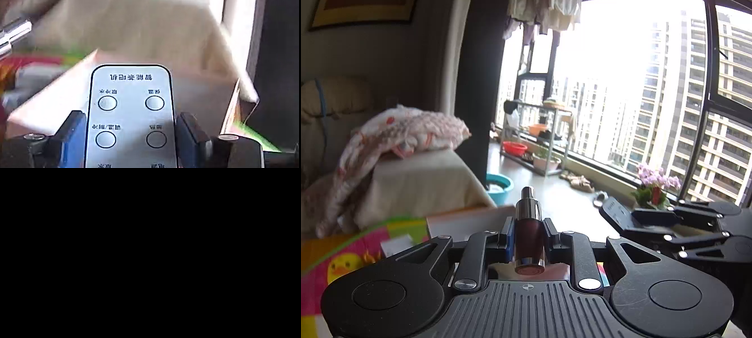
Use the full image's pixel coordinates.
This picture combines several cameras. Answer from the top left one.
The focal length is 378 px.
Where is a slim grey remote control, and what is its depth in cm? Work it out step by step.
Position in the image: (130, 145)
Edge pixels: (86, 144), (174, 144)
Apparent size = 174 - 86 = 88 px
Real size ~ 3.0 cm
Depth = focal length * real size / apparent size = 378 * 3.0 / 88 = 12.9 cm
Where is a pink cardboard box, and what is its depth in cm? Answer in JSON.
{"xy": [54, 102], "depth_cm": 42.0}
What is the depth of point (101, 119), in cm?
12.9
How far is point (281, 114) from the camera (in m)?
1.198
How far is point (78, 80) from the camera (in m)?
0.470
